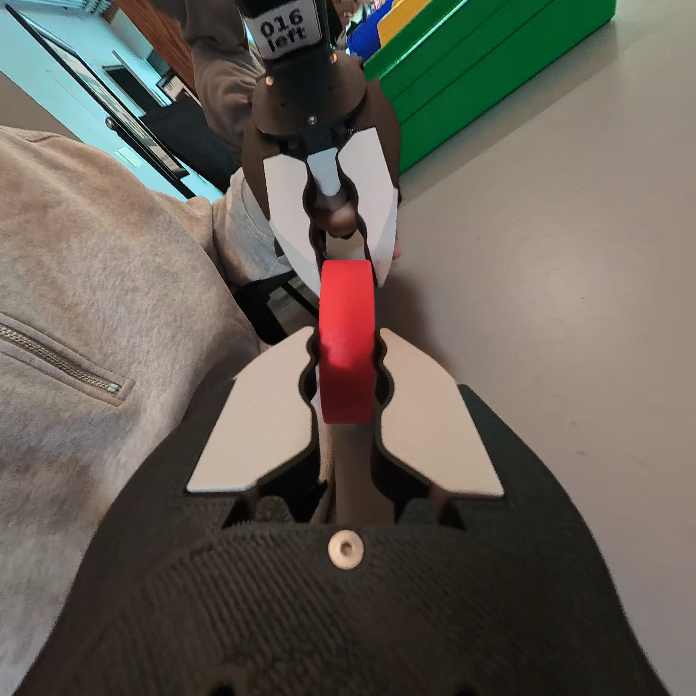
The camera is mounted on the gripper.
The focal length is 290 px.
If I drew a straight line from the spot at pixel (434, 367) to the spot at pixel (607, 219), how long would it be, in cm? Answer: Around 17.2cm
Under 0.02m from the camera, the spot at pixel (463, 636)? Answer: No
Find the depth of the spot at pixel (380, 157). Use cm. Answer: Around 16.9cm
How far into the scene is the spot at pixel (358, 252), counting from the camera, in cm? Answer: Around 34.2cm
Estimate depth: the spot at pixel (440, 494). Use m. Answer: Around 0.064m
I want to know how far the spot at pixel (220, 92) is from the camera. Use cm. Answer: Around 63.5cm
